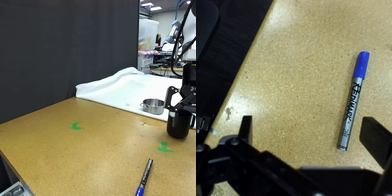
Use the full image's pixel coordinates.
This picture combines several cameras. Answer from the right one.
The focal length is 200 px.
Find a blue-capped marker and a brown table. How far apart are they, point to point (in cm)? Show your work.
Blue-capped marker: at (353, 101), depth ≈ 32.0 cm
Brown table: at (287, 73), depth ≈ 33.5 cm
Offset in the image plane ≈ 11.5 cm
Depth offset = 33.5 - 32.0 = 1.5 cm
Straight-line distance = sqrt(offset in the image plane^2 + depth offset^2) = sqrt(11.5^2 + 1.5^2) = 11.6 cm
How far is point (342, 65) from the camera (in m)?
0.341
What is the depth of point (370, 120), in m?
0.148
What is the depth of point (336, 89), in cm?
33.6
